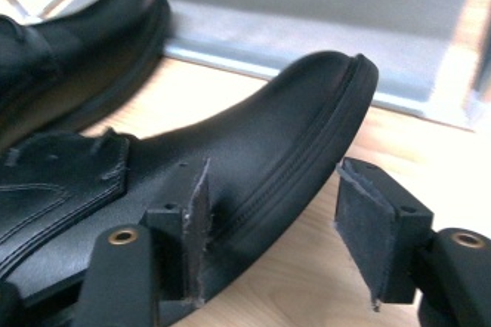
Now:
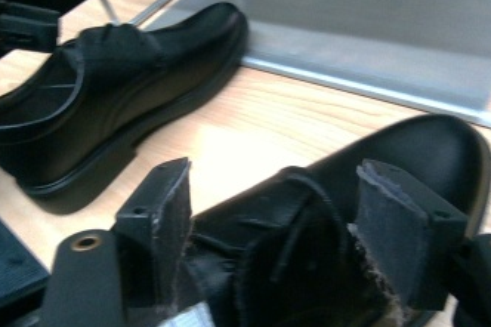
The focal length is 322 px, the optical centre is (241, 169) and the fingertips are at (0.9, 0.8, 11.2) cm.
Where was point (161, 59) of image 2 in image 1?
[51, 60]
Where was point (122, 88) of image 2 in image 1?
out of view
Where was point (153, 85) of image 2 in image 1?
[45, 92]
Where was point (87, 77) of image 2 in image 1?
out of view
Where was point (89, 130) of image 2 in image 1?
out of view
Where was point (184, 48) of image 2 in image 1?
[81, 42]
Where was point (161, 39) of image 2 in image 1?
[49, 33]
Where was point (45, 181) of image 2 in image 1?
out of view
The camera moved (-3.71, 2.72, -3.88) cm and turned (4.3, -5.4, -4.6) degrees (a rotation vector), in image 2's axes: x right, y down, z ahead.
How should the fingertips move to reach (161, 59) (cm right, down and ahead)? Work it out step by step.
Match in image 1: (51, 60)
Lens distortion: small
With the camera's turn undone = (51, 60) rotated by (-4.3, 5.4, 4.6) degrees = (101, 78)
Parallax in x = 101 − 161 = -60 px
Pixels from centre = 101 − 241 = -140 px
Depth = (focal length × move right − pixels from centre × move ahead) / parallax = (322 × (-3.71) − (-140) × (-3.88)) / (-60) = (-1194.62 − 543.2) / (-60) = -1737.82 / (-60) = 29.0 cm
Right of the camera = (x − centre x) × depth / focal length = (161 − 241) × 29.0 / 322 = -7.2 cm
Down from the camera = (y − centre y) × depth / focal length = (59 − 169) × 29.0 / 322 = -9.9 cm
Offset = (right, down, depth) − fingertips = (-7.2, -9.9, 29.0) − (0.9, 0.8, 11.2) = (-8.1, -10.7, 17.8) cm
Between the fingers? no
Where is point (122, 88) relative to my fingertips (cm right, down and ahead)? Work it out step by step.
Match in image 1: out of view, so can't triangulate
Estimated depth ≈ 26.7 cm
Right of the camera = (x − centre x) × depth / focal length = (122 − 241) × 26.7 / 322 = -9.9 cm
Down from the camera = (y − centre y) × depth / focal length = (88 − 169) × 26.7 / 322 = -6.7 cm
Offset = (right, down, depth) − fingertips = (-9.9, -6.7, 26.7) − (0.9, 0.8, 11.2) = (-10.8, -7.5, 15.5) cm
Between the fingers? no
